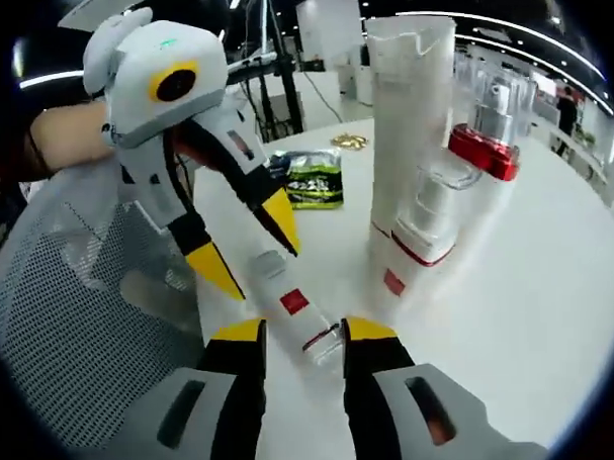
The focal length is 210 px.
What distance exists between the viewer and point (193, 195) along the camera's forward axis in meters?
0.309

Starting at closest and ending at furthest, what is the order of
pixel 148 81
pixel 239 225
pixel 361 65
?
pixel 148 81
pixel 239 225
pixel 361 65

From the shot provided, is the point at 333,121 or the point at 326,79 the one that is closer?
the point at 326,79

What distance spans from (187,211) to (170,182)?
0.074 ft

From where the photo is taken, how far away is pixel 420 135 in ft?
0.314

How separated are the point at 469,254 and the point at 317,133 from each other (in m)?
0.394

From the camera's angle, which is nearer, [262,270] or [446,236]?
[446,236]

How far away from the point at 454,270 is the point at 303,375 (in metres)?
0.120

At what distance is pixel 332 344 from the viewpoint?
11.2cm

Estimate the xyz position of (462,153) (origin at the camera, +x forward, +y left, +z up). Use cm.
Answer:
(7.2, -7.0, 3.4)

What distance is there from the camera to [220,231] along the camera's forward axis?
0.782 feet

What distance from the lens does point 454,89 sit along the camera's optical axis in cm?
6.6

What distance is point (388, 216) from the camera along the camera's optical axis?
0.149 m

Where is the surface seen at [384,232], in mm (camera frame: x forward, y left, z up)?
(163, -62, -2)

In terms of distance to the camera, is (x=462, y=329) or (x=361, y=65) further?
(x=361, y=65)

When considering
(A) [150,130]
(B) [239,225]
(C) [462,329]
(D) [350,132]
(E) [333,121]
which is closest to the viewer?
(A) [150,130]

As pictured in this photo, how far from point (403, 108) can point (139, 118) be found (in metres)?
0.143

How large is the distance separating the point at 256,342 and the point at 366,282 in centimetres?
11.3

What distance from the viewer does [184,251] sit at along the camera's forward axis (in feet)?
0.381

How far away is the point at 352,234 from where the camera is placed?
8.27 inches

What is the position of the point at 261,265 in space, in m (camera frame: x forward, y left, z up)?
(0.162, 0.035, -0.028)

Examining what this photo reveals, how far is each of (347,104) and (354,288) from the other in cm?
383.0

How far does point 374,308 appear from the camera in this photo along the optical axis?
0.152 m
